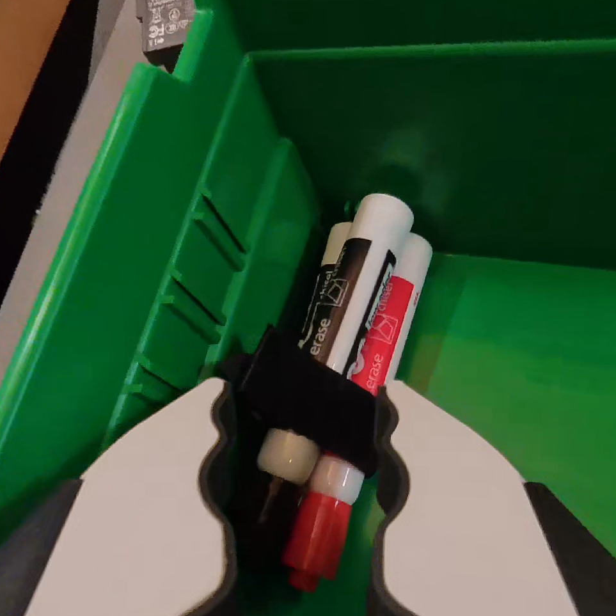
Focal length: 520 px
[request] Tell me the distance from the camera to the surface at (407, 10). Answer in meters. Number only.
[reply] 0.132
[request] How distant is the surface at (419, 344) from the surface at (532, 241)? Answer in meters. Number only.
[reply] 0.049
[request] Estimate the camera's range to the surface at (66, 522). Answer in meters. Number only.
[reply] 0.078
